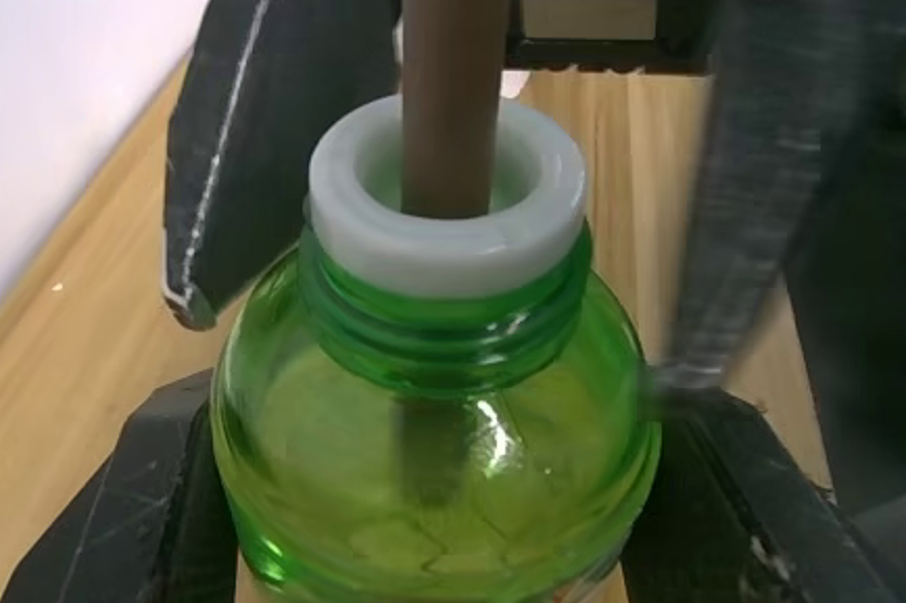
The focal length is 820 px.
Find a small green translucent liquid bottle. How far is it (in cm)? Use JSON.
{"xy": [439, 447], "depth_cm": 6.6}
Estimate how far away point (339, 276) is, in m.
0.062
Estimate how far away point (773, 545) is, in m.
0.062
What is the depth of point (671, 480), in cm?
7.5
